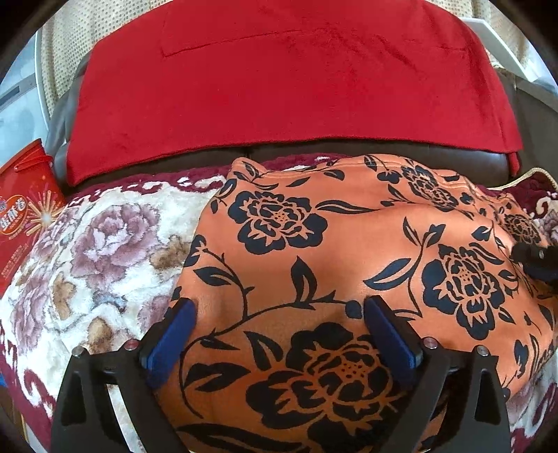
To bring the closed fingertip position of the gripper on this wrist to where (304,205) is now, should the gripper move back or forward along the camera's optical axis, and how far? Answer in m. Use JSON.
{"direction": "forward", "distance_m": 0.032}

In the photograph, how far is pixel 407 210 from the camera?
0.140 metres

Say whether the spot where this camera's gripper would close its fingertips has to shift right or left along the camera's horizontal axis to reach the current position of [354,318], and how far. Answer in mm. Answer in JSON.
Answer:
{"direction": "right", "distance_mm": 41}

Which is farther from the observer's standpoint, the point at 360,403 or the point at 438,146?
the point at 438,146

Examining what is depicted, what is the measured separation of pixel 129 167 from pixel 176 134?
0.413 ft

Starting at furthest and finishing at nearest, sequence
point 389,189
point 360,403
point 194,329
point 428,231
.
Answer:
point 389,189 > point 428,231 > point 194,329 > point 360,403

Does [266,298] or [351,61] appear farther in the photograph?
[351,61]

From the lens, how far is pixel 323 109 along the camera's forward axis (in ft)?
0.977

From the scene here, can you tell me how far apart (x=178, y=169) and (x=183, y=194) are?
11.9 cm

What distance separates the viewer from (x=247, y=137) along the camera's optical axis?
1.048 feet

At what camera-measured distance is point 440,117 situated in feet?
0.884

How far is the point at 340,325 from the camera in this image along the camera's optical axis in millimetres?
103

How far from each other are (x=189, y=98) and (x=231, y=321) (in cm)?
38.4

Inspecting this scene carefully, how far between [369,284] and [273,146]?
0.282m

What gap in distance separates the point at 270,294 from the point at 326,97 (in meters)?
0.329

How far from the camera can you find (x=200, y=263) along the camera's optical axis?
0.129 metres

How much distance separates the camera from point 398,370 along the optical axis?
6.5cm

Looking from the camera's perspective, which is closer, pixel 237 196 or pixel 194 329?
pixel 194 329

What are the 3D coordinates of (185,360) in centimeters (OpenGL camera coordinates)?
(-4.8, -6.3, -9.0)

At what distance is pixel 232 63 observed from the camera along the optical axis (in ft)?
0.932

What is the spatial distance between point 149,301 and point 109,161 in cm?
37.8

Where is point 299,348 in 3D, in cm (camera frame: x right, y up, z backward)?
(1.0, -5.5, -9.6)

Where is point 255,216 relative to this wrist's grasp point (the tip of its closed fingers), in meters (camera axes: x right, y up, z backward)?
(-0.017, 0.052, -0.028)

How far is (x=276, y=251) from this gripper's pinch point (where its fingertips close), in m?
0.028

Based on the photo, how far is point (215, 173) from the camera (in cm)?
29.7

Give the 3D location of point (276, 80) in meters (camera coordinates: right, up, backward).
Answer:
(-0.005, 0.270, -0.291)

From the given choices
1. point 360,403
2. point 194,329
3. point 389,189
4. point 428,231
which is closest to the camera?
point 360,403
